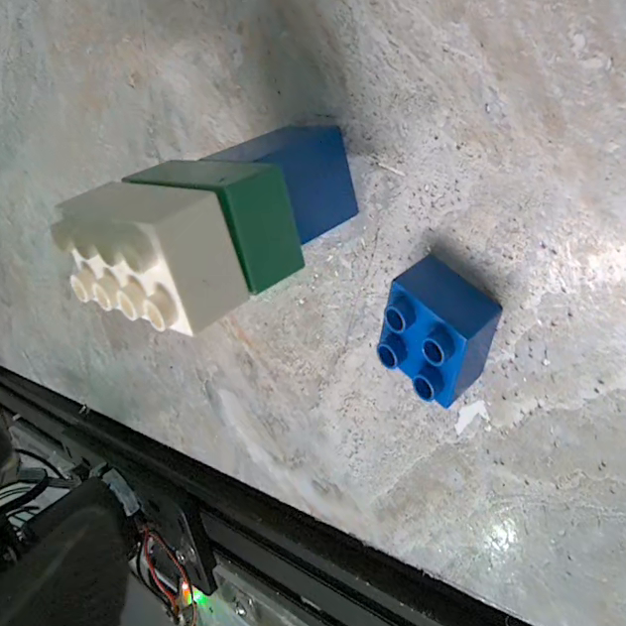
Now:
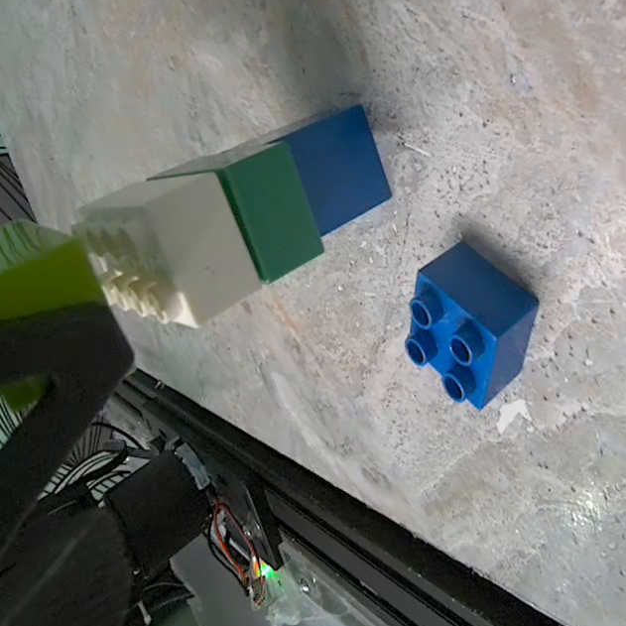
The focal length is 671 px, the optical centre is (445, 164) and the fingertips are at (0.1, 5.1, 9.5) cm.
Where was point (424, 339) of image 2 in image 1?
[395, 344]
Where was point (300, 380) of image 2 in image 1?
[249, 395]
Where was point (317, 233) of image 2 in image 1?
[299, 247]
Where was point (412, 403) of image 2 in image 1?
[370, 411]
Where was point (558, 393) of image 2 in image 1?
[516, 392]
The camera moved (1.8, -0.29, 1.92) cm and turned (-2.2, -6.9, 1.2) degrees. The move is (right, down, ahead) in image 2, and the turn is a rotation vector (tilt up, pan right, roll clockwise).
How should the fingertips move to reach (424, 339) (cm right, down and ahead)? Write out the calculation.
In image 1: (395, 344)
Lens distortion: small
With the camera's turn undone = (395, 344) rotated by (2.2, 6.9, -1.2) degrees = (479, 317)
Shift in x = 479 − 424 = 55 px
Pixels from centre = 479 − 445 = 34 px
Depth = (focal length × move right − pixels from centre × move ahead) / shift = (671 × 1.8 − 34 × 1.92) / 55 = (1207.8 − 65.28) / 55 = 1142.52 / 55 = 20.8 cm
Right of the camera ≈ -0.7 cm
Down from the camera ≈ 5.0 cm
Offset = (right, down, depth) − fingertips = (-0.7, 5.0, 20.8) − (0.1, 5.1, 9.5) = (-0.8, -0.1, 11.3) cm
Between the fingers? no
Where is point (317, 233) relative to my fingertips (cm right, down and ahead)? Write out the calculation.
In image 1: (299, 247)
Lens distortion: small
With the camera's turn undone = (299, 247) rotated by (2.2, 6.9, -1.2) degrees = (384, 222)
Shift in x = 384 − 317 = 67 px
Pixels from centre = 384 − 445 = -61 px
Depth = (focal length × move right − pixels from centre × move ahead) / shift = (671 × 1.8 − (-61) × 1.92) / 67 = (1207.8 − (-117.12)) / 67 = 1324.92 / 67 = 19.8 cm
Right of the camera = (x − centre x) × depth / focal length = (317 − 445) × 19.8 / 671 = -3.8 cm
Down from the camera = (y − centre y) × depth / focal length = (233 − 164) × 19.8 / 671 = 2.0 cm
Offset = (right, down, depth) − fingertips = (-3.8, 2.0, 19.8) − (0.1, 5.1, 9.5) = (-3.9, -3.1, 10.3) cm
Between the fingers? no
